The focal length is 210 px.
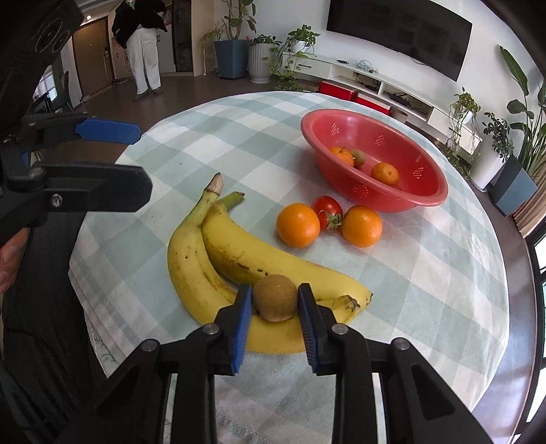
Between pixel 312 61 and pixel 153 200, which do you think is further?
pixel 312 61

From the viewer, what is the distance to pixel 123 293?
0.468 feet

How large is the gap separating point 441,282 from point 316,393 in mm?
176

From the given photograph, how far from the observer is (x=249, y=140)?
0.281 m

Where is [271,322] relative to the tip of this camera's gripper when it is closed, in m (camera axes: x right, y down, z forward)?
(-0.002, 0.015, -0.010)

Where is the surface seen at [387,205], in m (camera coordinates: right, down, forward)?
(0.113, -0.031, 0.185)

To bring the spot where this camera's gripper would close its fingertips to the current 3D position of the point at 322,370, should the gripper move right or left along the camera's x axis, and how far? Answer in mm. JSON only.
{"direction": "right", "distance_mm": 17}

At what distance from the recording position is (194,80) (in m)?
2.006

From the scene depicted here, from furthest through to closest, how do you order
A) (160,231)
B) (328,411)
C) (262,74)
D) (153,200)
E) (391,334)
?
(262,74), (153,200), (160,231), (391,334), (328,411)

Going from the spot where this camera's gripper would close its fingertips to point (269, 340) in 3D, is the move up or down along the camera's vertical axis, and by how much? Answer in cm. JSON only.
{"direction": "down", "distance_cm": 2.6}

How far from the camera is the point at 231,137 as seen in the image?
0.927ft

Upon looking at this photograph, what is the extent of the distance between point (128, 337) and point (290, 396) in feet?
0.431

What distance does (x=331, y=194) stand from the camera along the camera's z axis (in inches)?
9.06

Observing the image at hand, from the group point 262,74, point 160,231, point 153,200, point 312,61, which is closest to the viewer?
point 160,231

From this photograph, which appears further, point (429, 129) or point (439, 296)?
point (429, 129)

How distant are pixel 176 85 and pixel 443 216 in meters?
2.931

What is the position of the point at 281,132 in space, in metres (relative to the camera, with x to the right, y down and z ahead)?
(0.012, -0.165, 0.302)

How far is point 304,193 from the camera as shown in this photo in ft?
0.745

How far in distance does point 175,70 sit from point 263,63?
172.3 cm

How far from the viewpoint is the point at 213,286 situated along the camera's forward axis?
0.432ft

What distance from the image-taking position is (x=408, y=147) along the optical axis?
0.243m

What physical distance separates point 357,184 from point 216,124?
0.255 m

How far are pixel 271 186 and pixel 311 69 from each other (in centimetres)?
200.9

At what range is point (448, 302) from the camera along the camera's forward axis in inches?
6.24

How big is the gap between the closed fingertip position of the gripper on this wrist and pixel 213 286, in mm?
41

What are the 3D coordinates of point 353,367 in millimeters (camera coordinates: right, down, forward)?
(26, 43, 56)

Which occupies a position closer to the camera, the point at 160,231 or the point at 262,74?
the point at 160,231
